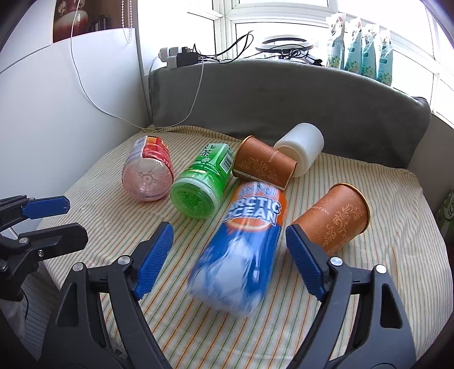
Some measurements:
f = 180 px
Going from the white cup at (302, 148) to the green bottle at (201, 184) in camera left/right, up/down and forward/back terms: 14.5 cm to the left, 5.4 cm down and 5.1 cm back.
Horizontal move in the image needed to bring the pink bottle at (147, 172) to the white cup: right.
